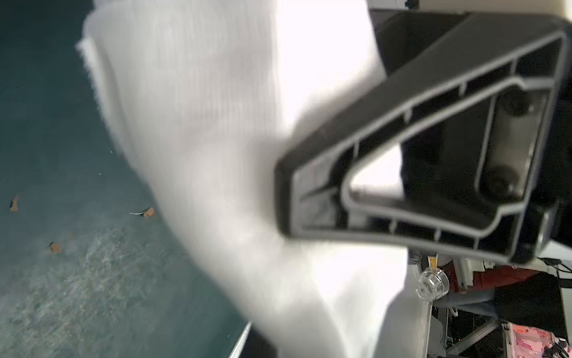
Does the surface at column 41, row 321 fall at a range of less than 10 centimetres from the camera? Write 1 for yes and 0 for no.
0

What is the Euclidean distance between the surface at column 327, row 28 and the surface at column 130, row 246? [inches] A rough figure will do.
9 inches.

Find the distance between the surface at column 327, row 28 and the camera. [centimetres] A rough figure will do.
6 centimetres.

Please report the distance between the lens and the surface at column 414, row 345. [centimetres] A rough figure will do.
80 centimetres.

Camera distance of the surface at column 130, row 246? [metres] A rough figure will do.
0.25 metres.

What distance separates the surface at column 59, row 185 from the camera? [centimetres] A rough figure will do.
21 centimetres.

